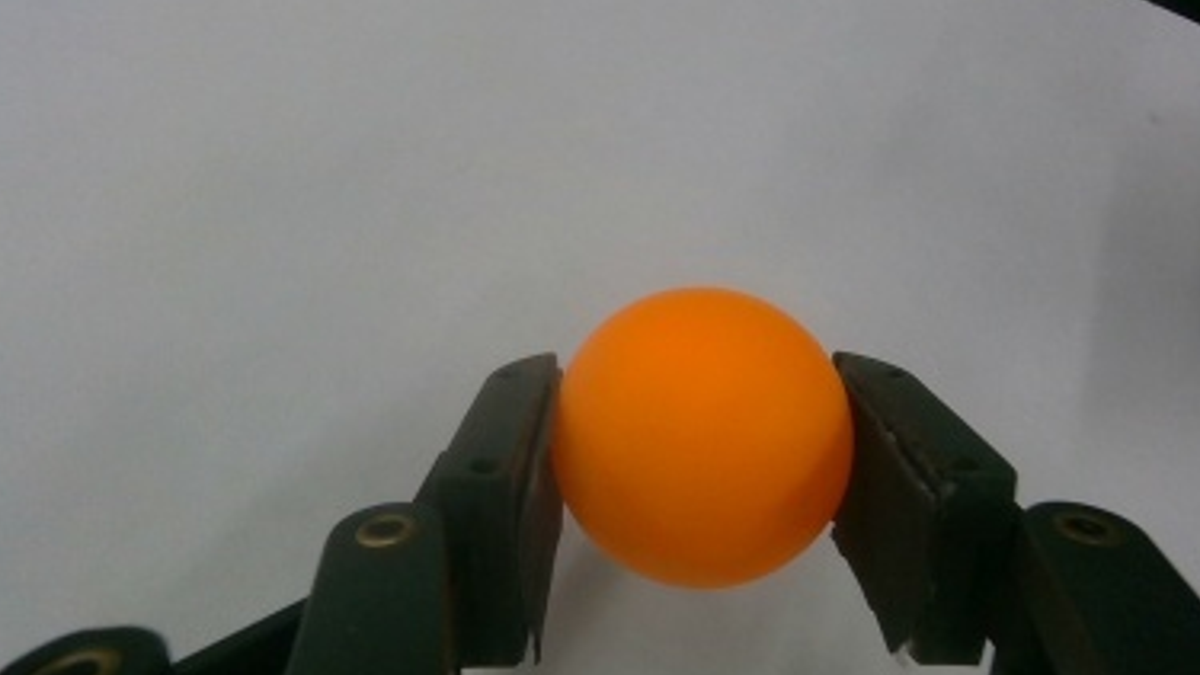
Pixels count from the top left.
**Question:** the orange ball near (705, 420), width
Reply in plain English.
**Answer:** The orange ball near (705, 420) measures 1.3 inches across.

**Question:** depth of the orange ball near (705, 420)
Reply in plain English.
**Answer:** The orange ball near (705, 420) lies at roughly 2.7 inches from the camera.

